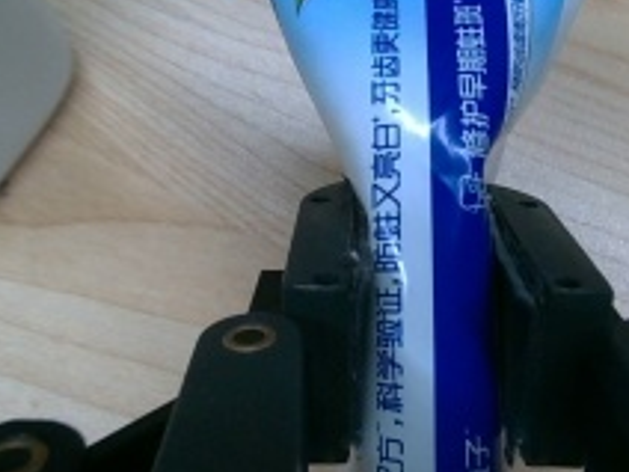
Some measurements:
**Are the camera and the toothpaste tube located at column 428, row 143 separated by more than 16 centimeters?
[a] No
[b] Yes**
a

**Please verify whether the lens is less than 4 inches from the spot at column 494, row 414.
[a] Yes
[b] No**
a

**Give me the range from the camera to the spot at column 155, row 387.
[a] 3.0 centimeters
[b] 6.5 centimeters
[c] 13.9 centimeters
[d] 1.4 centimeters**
c

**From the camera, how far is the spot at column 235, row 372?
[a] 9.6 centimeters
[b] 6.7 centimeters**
b

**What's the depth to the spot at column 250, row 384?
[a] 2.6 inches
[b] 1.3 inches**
a

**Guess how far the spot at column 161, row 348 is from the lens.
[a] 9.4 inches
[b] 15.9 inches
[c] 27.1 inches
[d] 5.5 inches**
d

